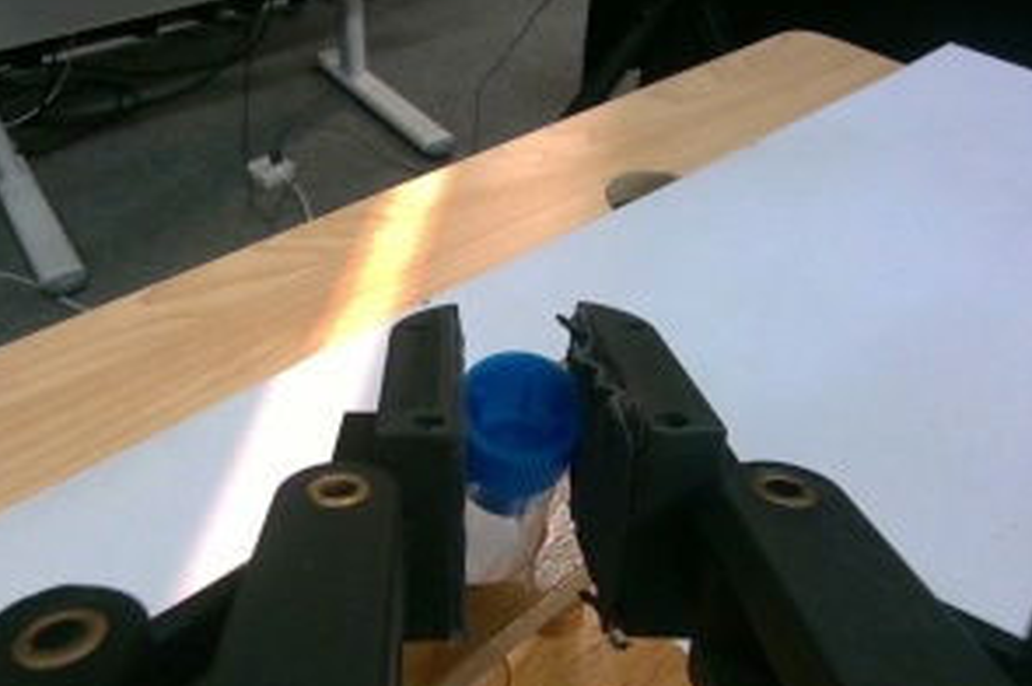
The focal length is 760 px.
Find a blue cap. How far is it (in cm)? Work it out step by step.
Pixel: (519, 386)
Edge pixels: (522, 355), (522, 509)
Apparent size = 509 - 355 = 154 px
Real size ≈ 1.9 cm
Distance = focal length · real size / apparent size = 760 · 1.9 / 154 = 9.4 cm
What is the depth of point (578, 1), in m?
2.117
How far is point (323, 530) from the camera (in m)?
0.063
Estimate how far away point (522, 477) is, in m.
0.090
